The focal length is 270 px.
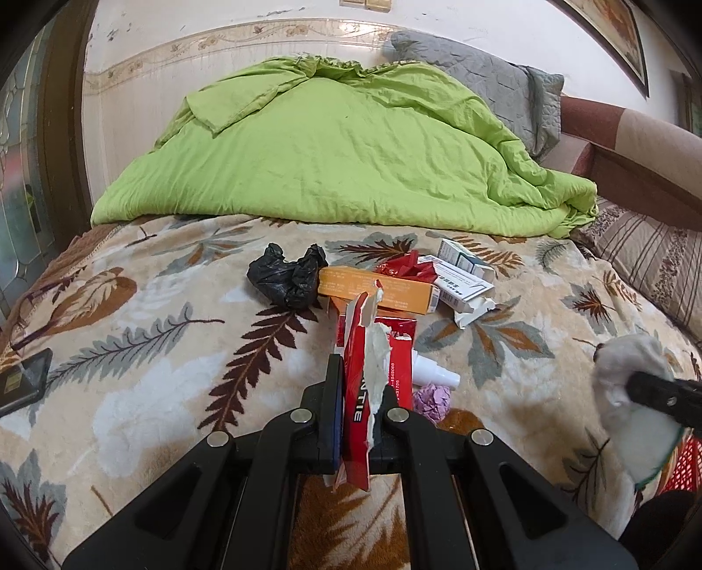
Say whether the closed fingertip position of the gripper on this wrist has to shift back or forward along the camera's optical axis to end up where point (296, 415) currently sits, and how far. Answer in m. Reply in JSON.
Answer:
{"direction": "back", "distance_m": 0.054}

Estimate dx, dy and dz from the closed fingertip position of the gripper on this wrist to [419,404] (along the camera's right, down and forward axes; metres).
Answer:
(0.046, 0.039, 0.032)

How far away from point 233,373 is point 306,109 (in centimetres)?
54.1

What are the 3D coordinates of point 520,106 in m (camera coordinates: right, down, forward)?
(0.597, -0.651, 0.632)

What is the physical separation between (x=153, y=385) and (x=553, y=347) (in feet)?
1.23

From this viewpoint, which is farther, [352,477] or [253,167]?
[253,167]

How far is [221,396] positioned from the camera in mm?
166

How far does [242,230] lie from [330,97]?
0.39m

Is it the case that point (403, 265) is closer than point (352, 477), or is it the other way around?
point (352, 477)

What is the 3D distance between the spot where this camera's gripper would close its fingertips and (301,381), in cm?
7.8

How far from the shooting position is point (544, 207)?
525 millimetres

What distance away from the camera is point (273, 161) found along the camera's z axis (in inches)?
17.45

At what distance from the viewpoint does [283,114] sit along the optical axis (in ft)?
1.52

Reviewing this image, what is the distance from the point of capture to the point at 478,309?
252 millimetres

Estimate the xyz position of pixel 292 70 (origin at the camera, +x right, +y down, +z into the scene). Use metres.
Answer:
(-0.139, -0.541, 0.482)

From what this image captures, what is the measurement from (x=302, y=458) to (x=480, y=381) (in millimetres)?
183

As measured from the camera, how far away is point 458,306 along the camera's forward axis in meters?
0.25

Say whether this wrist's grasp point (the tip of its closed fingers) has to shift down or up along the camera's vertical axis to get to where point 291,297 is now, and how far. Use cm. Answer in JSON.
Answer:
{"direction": "up", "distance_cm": 3.0}

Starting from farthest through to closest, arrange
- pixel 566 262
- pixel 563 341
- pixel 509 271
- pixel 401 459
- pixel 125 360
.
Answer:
pixel 566 262, pixel 509 271, pixel 563 341, pixel 125 360, pixel 401 459

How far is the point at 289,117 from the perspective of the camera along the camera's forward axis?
465 millimetres

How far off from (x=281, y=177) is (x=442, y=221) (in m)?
0.31

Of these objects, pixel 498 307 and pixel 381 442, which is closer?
pixel 381 442

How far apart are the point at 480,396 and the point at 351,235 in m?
0.32

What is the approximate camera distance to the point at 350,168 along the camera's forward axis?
0.48 m

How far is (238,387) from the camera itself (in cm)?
17.6

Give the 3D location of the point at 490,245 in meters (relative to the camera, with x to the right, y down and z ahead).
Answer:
(0.260, -0.085, 0.445)

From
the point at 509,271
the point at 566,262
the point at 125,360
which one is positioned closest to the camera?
the point at 125,360
